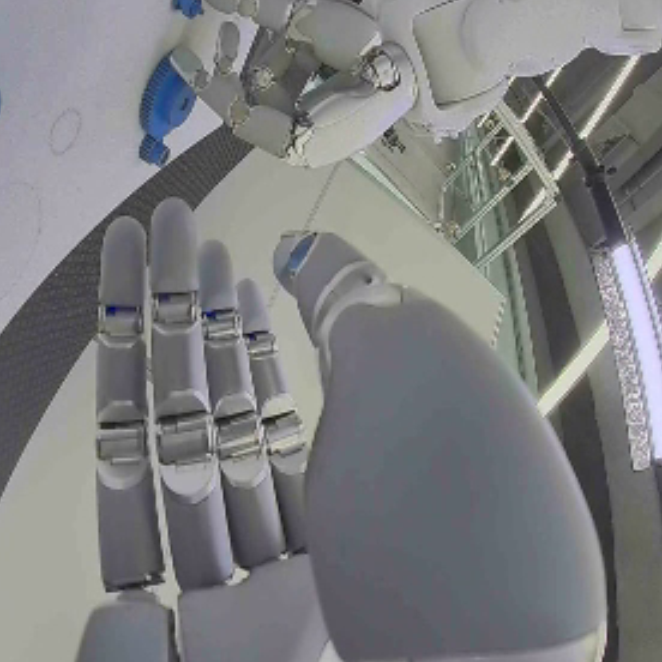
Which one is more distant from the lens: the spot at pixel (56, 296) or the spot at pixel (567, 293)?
the spot at pixel (567, 293)
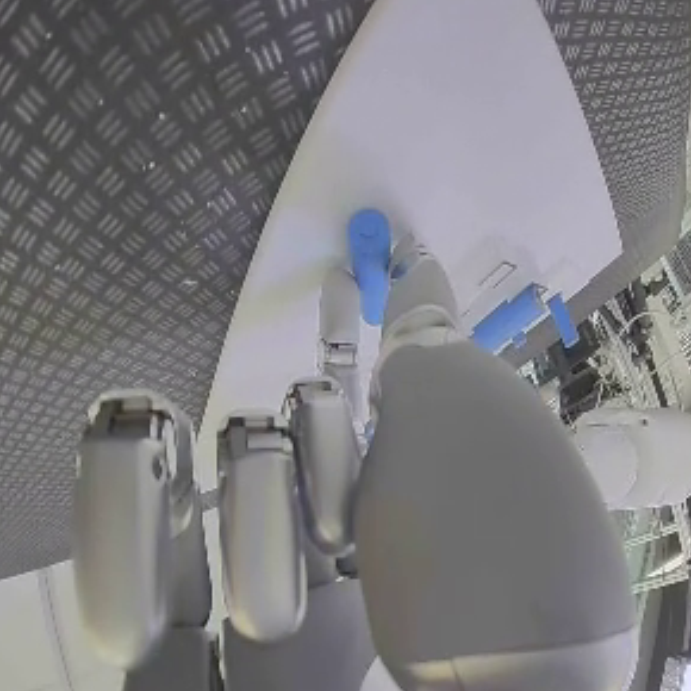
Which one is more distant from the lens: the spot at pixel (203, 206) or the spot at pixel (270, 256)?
the spot at pixel (270, 256)
